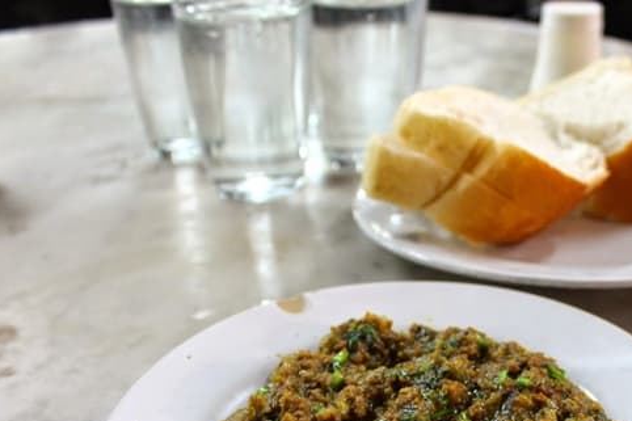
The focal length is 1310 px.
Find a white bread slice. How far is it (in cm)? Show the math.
Position in the image: (493, 163)
Opposite edges: (396, 121), (580, 200)
Apparent size = √((580 − 396)² + (200 − 121)²) = 200 px
True size ≈ 8.7 cm
Depth = focal length × true size / apparent size = 1310 × 8.7 / 200 = 57.0 cm
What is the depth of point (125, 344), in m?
0.513
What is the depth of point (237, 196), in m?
0.626
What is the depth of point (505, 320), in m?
0.488
